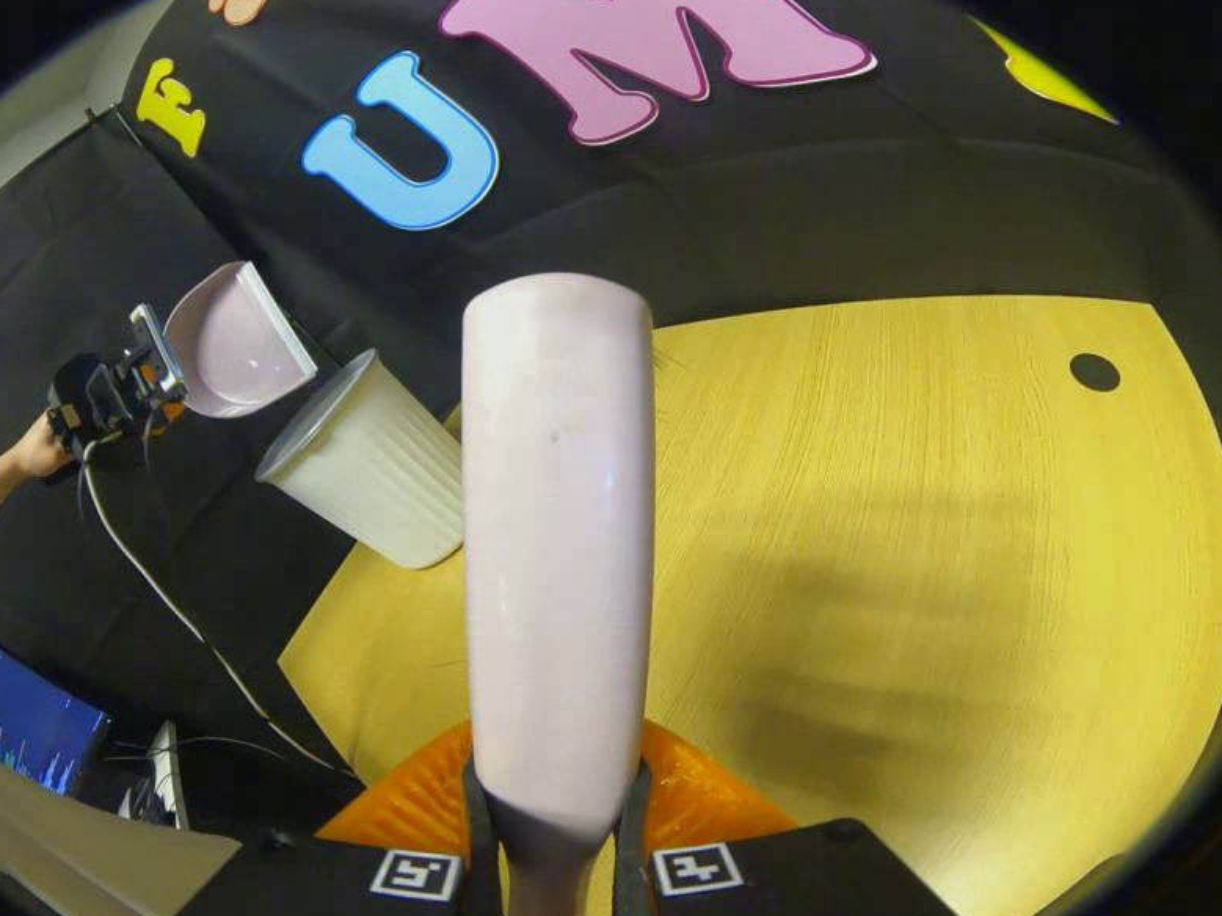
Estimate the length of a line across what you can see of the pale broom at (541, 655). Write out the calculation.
Real size: about 3.6 cm
Edge pixels: (467, 657), (647, 654)
Size in the image = sqrt((647 - 467)^2 + (657 - 654)^2) = 180 px
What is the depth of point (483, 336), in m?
0.09
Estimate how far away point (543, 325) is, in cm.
8.5
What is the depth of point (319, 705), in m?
0.64
